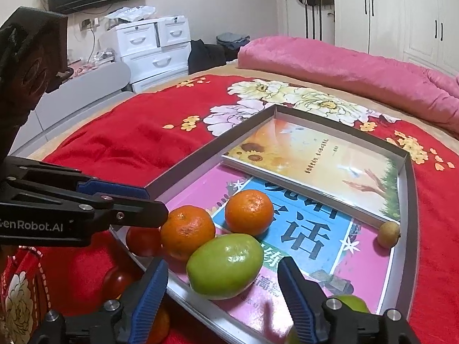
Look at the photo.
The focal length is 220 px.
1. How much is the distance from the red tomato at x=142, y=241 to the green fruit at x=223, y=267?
~0.067 meters
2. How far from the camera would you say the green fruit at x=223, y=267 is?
~0.124 meters
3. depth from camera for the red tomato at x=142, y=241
~0.152 meters
